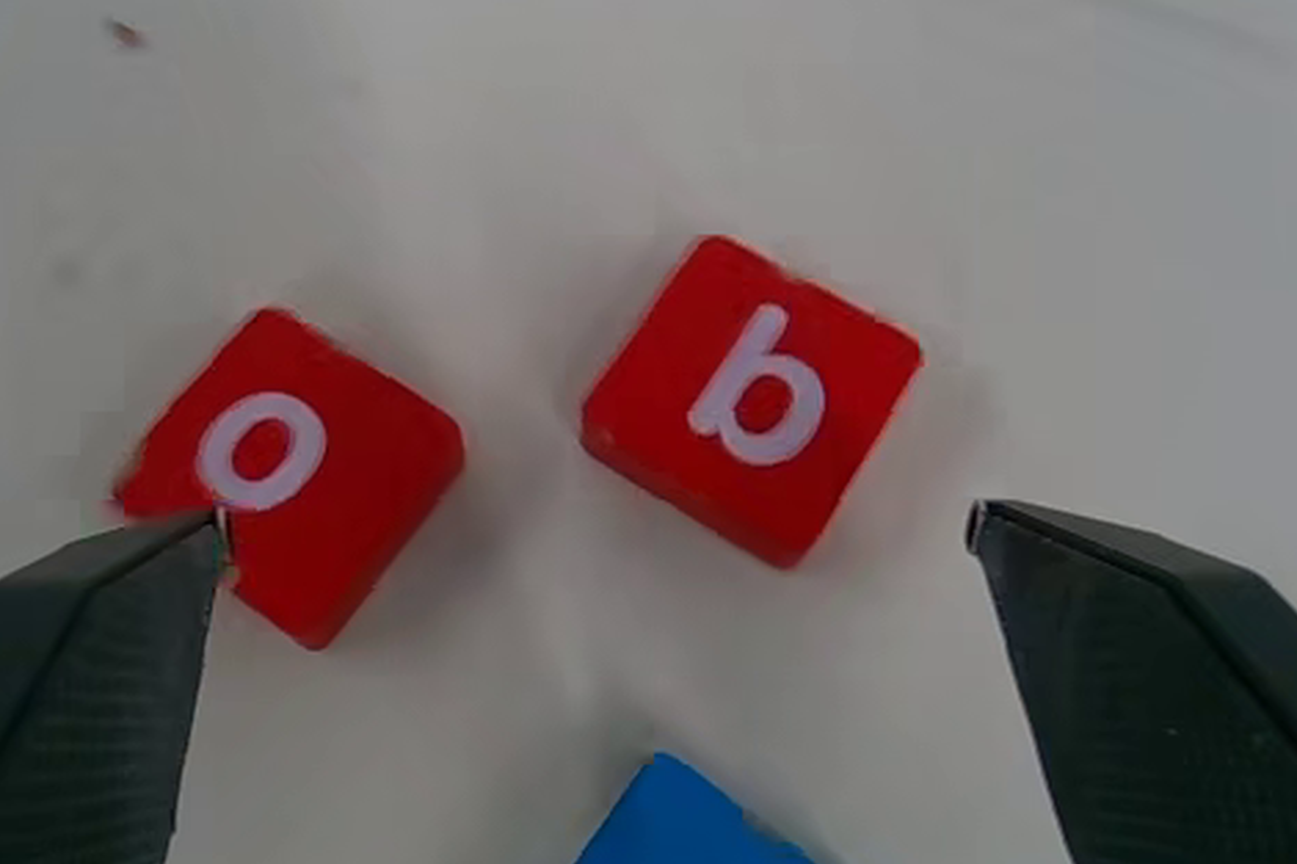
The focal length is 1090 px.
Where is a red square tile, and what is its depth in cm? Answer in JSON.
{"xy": [746, 401], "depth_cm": 13.5}
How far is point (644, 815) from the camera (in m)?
0.121
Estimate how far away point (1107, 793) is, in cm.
8.1
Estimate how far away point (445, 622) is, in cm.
14.3
